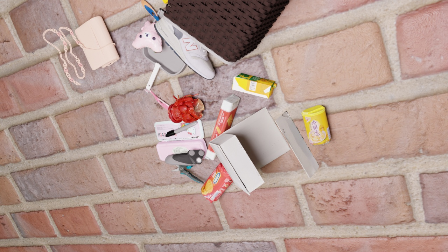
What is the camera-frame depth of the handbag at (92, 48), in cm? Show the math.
Opposite edges: (45, 29), (80, 84)
True size parallel to the image plane ≈ 21.6 cm
Apparent size = √((80 - 45)² + (84 - 29)²) = 65 px
Focal length ≈ 320 px
Distance = focal length × true size / apparent size = 320 × 21.6 / 65 = 106.3 cm
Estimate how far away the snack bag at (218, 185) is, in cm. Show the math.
Opposite edges: (226, 171), (205, 197)
True size parallel to the image plane ≈ 12.0 cm
Apparent size = √((226 - 205)² + (197 - 171)²) = 33 px
Distance = focal length × true size / apparent size = 320 × 12.0 / 33 = 116.4 cm
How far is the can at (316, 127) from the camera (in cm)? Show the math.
Opposite edges: (312, 106), (322, 144)
True size parallel to the image plane ≈ 11.5 cm
Apparent size = √((322 - 312)² + (144 - 106)²) = 39 px
Distance = focal length × true size / apparent size = 320 × 11.5 / 39 = 94.4 cm
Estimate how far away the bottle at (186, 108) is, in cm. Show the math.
Opposite edges: (167, 108), (204, 108)
True size parallel to the image plane ≈ 12.3 cm
Apparent size = 204 - 167 = 37 px
Distance = focal length × true size / apparent size = 320 × 12.3 / 37 = 106.4 cm
